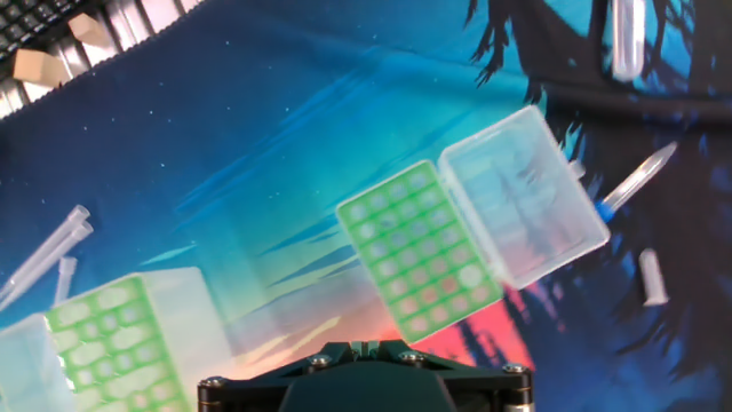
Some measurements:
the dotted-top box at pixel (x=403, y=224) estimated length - 12 centimetres.
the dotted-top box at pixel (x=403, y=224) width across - 8 centimetres.
